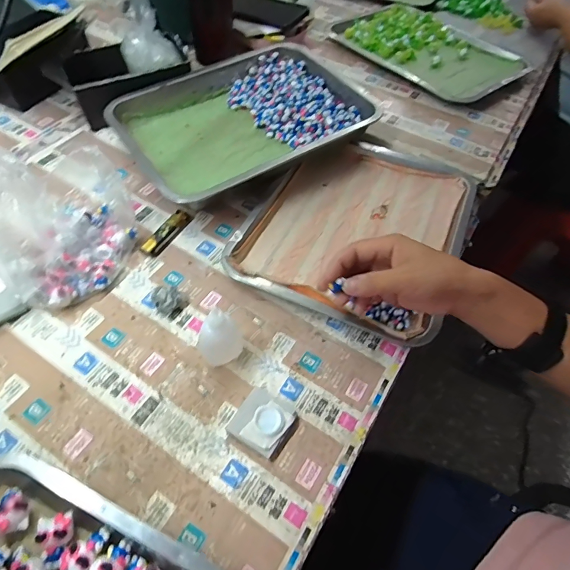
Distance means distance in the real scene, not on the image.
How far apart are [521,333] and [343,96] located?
433mm

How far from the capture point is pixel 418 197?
0.562 metres

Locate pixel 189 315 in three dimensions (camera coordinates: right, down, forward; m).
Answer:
(-0.107, 0.034, 0.451)

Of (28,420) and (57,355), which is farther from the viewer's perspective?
(57,355)

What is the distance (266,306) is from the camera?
46.3cm

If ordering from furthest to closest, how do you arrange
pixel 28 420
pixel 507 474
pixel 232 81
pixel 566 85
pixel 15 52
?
pixel 507 474 > pixel 566 85 > pixel 232 81 > pixel 15 52 > pixel 28 420

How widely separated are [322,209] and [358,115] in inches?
6.18

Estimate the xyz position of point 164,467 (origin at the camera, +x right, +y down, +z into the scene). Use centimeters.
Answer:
(-10.7, 16.1, 35.6)

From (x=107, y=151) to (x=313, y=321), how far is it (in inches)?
15.89

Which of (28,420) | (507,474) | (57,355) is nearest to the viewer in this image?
(28,420)

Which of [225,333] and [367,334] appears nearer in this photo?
[225,333]

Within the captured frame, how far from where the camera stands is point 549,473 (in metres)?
1.004

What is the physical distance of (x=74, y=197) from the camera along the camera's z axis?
49.7cm

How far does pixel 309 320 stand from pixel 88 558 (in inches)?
11.24

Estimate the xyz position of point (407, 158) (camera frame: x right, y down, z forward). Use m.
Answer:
(0.178, -0.185, 0.586)

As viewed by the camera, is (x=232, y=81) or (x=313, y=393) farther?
(x=232, y=81)

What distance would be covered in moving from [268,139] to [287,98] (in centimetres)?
7.3

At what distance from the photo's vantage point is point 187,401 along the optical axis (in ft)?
1.289

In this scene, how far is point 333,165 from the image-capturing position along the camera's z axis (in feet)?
1.950

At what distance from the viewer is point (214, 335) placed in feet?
1.238

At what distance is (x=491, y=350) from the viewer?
16.12 inches

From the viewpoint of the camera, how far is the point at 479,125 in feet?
2.036
